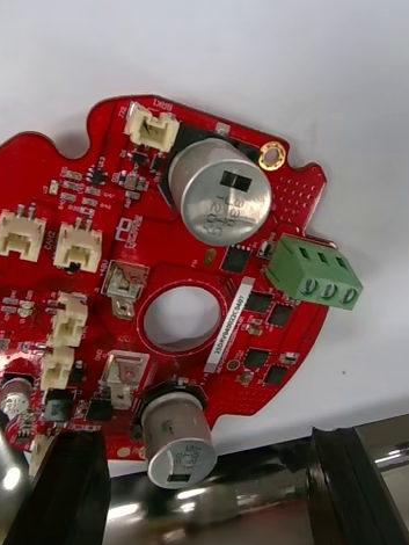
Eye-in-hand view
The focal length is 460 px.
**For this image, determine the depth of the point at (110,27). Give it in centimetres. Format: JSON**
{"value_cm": 8.4}

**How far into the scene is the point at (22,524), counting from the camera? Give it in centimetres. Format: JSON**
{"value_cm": 8.3}

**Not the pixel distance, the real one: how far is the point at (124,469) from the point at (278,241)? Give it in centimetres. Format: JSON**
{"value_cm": 8.1}

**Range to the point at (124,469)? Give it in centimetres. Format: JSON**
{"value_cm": 13.5}

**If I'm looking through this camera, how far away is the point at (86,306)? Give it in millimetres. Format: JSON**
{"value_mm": 96}

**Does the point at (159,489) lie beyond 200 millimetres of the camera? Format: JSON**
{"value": false}

